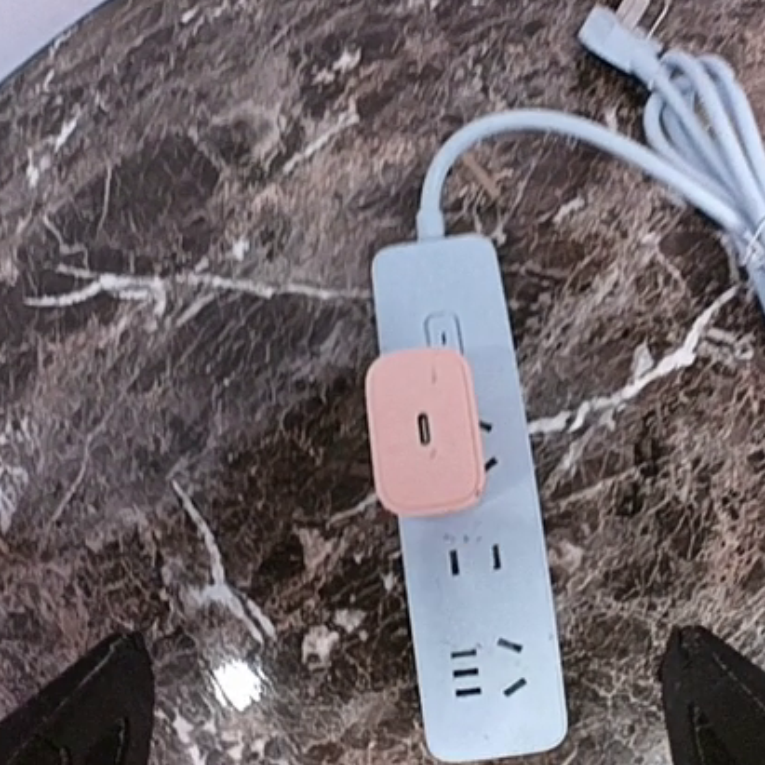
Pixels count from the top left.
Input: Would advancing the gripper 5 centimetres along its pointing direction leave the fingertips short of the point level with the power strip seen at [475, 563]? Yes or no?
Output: Yes.
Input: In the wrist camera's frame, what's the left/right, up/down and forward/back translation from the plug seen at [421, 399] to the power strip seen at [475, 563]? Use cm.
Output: Right: 1.8 centimetres, down: 5.3 centimetres, forward: 2.4 centimetres.
